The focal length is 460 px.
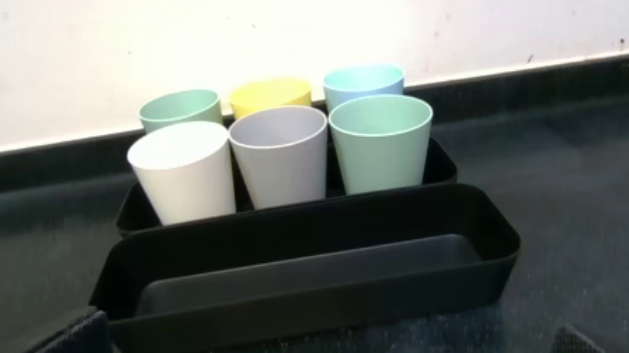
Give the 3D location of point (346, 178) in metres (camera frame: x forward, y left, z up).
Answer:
(0.352, -0.024, -0.002)

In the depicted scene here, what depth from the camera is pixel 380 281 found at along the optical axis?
0.866 feet

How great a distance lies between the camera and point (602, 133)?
1.512 ft

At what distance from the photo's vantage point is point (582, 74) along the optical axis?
49.6 centimetres

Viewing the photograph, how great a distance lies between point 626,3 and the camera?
1.579 feet

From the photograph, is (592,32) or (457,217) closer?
(457,217)

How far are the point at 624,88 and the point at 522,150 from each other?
0.532 feet

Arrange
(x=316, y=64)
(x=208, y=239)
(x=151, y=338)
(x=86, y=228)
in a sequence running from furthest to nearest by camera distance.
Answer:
1. (x=316, y=64)
2. (x=86, y=228)
3. (x=208, y=239)
4. (x=151, y=338)

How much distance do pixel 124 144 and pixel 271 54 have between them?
18.1 centimetres

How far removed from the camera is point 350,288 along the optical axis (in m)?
0.264

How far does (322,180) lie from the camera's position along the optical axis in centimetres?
35.9

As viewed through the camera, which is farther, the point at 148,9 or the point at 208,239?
the point at 148,9

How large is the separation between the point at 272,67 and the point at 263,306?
0.274m

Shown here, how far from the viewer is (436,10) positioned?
1.513 feet

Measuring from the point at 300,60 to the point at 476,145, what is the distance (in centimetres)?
19.4

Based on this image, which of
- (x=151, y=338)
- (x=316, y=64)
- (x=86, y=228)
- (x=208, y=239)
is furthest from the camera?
(x=316, y=64)

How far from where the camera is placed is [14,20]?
1.409 ft

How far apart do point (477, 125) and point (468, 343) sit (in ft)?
0.964

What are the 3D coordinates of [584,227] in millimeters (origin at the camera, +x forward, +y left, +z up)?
(341, -199, -38)

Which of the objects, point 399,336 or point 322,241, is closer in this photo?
point 399,336

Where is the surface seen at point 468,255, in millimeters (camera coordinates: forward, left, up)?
(324, -109, -56)

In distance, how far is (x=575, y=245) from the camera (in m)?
0.325

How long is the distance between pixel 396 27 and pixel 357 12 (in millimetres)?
42
